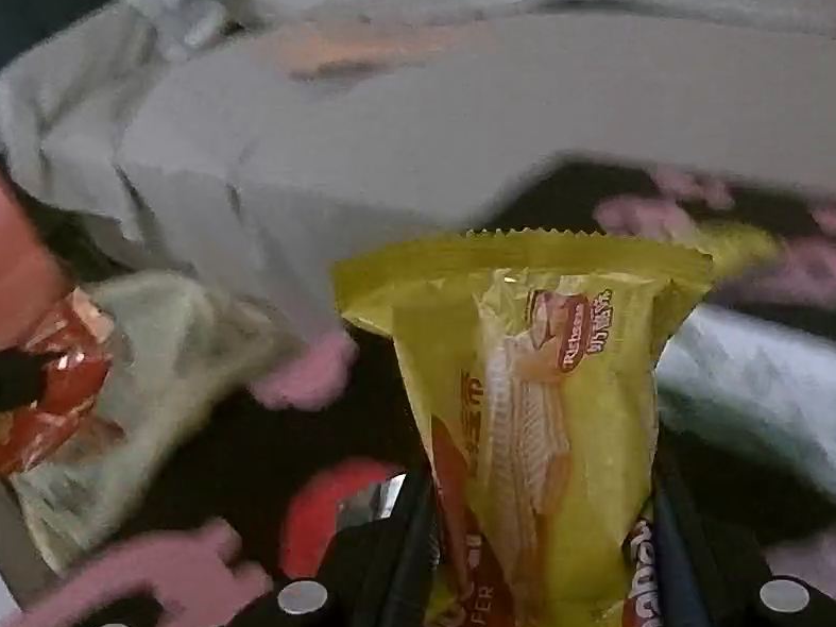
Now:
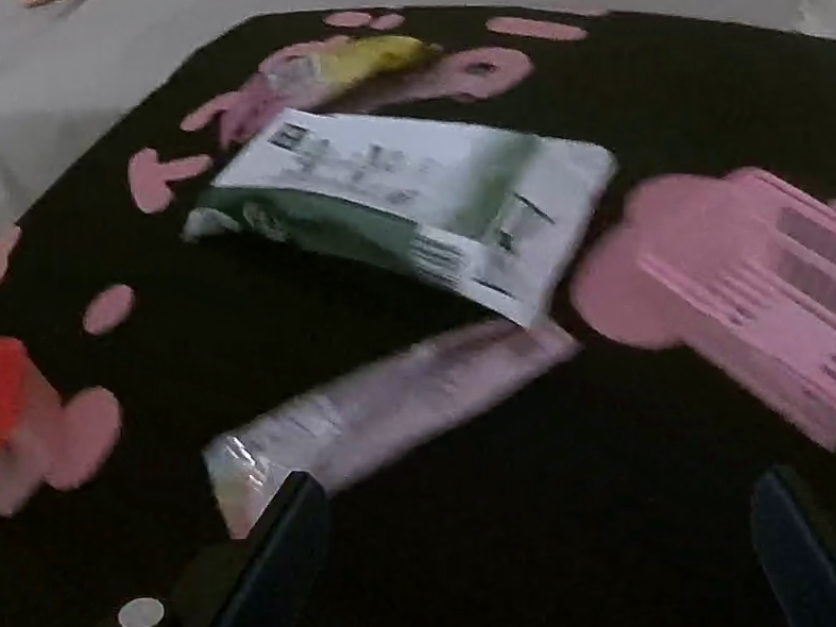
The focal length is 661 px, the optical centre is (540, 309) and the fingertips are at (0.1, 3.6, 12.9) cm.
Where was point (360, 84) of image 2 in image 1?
[729, 281]
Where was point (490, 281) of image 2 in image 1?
out of view
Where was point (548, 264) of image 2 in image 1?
out of view
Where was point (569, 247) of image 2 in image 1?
out of view
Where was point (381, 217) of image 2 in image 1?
[784, 430]
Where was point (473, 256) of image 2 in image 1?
out of view
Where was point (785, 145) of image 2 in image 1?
out of view
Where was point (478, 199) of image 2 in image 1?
out of view
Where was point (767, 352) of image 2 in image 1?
out of view
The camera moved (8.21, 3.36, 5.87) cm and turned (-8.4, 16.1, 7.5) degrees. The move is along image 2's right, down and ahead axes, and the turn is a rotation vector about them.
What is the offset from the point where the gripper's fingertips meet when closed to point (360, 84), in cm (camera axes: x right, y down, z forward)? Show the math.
Same point in image 1: (729, 281)
Lens distortion: too large to triangulate
Estimated depth ~ 31.8 cm
Right of the camera ~ -9.3 cm
Down from the camera ~ -11.6 cm
From the fingertips = (right, down, depth) - fingertips = (-9.3, -11.6, 31.8) - (0.1, 3.6, 12.9) = (-9.4, -15.2, 18.9) cm
Between the fingers? no
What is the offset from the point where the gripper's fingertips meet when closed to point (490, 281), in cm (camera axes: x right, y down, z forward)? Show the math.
Same point in image 1: out of view, so can't triangulate
Estimated depth ~ 20.5 cm
Right of the camera = (x - centre x) * depth / focal length = (490 - 540) * 20.5 / 661 = -1.6 cm
Down from the camera = (y - centre y) * depth / focal length = (281 - 309) * 20.5 / 661 = -0.9 cm
From the fingertips = (right, down, depth) - fingertips = (-1.6, -0.9, 20.5) - (0.1, 3.6, 12.9) = (-1.7, -4.5, 7.6) cm
Between the fingers? no
